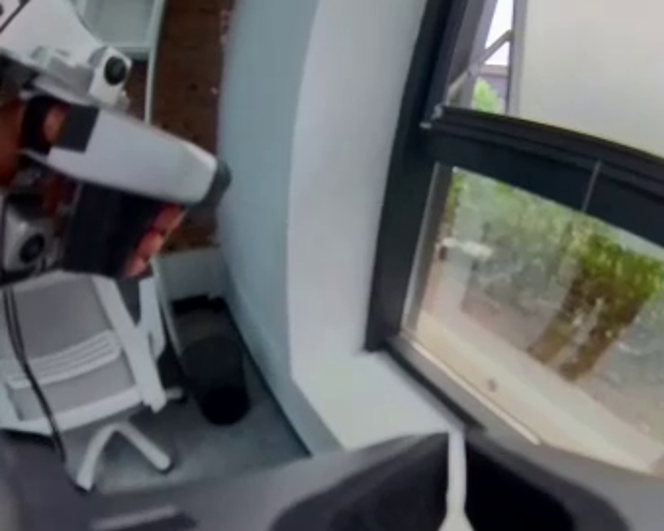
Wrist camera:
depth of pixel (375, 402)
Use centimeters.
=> About 76.8 centimeters.
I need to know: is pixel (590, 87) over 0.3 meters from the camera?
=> Yes
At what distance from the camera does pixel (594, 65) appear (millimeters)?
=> About 445 millimeters.
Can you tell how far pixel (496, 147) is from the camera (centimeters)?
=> Its depth is about 48.7 centimeters.
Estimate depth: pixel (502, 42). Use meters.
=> Pixel (502, 42) sits about 0.599 meters away.
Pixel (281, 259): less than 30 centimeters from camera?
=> No
